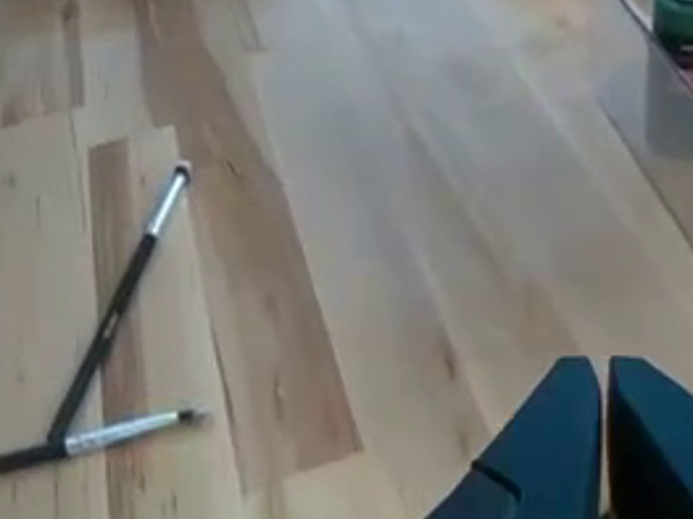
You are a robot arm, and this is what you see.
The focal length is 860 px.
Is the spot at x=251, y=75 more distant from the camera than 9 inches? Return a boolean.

true

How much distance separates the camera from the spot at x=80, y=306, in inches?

about 15.5 inches

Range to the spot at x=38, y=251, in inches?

about 16.7 inches

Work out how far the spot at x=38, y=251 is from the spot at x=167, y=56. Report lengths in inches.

about 6.2 inches

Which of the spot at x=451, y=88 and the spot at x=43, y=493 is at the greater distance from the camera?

the spot at x=451, y=88

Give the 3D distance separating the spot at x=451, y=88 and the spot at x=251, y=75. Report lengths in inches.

about 4.6 inches

